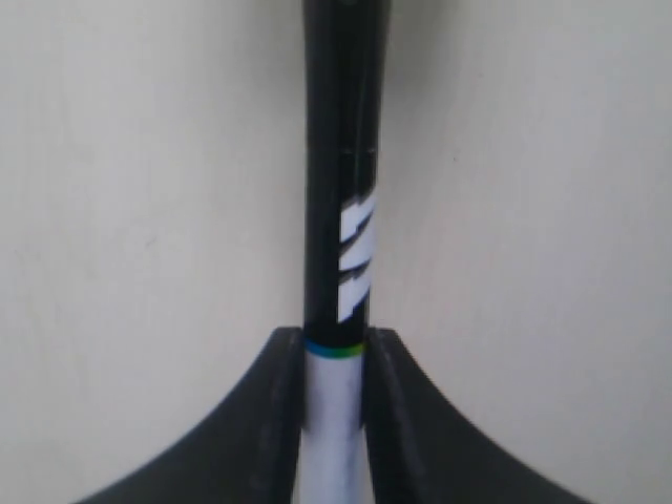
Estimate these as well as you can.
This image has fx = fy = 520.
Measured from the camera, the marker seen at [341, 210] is 93 millimetres away.
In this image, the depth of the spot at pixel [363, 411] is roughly 109 millimetres.
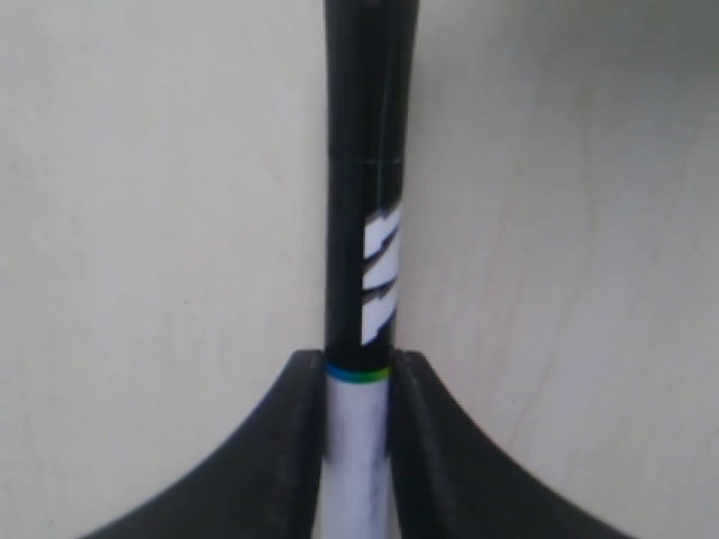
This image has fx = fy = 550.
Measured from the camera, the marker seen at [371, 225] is 91 millimetres away.
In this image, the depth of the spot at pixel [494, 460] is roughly 77 millimetres.
